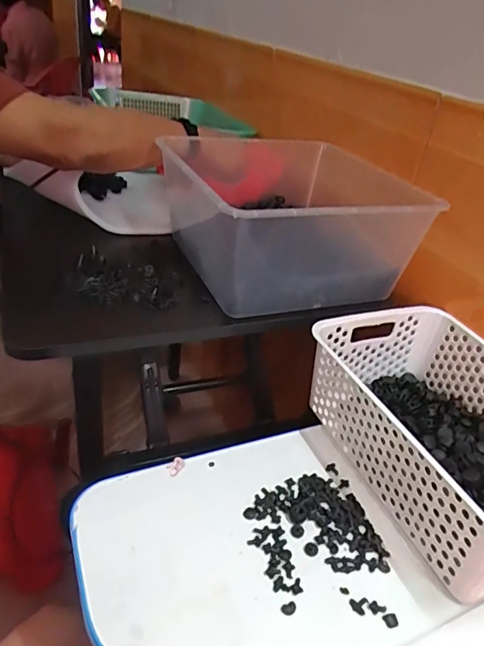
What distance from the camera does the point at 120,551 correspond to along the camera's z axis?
1.407ft

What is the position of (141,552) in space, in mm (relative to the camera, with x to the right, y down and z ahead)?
(-90, 205, 430)

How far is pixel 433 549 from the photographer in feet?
1.426

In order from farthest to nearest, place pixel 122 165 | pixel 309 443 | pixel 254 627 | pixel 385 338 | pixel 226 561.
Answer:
pixel 122 165 → pixel 385 338 → pixel 309 443 → pixel 226 561 → pixel 254 627

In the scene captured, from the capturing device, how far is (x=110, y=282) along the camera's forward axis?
1.961 ft

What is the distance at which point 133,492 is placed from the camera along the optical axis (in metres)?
0.483

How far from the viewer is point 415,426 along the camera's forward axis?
558 millimetres

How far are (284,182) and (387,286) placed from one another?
0.298 m

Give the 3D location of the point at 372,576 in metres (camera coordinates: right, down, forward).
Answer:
(0.118, 0.228, 0.434)

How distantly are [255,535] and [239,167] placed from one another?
605 millimetres

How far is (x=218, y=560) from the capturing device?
43.3 cm

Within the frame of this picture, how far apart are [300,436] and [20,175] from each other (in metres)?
0.622

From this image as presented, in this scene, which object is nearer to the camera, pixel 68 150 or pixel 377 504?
pixel 377 504

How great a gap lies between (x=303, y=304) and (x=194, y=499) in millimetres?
266

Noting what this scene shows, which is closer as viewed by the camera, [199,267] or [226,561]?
[226,561]

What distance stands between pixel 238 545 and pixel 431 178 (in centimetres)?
50.3

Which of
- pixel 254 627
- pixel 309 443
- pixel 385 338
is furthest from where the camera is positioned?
pixel 385 338

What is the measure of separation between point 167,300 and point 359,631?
1.293 ft

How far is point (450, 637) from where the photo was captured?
15.49 inches

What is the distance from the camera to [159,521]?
457mm

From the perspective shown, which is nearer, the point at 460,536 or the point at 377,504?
the point at 460,536

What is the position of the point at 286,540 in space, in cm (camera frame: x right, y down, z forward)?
(4.1, 20.4, 45.3)

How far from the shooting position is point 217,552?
43.9 centimetres
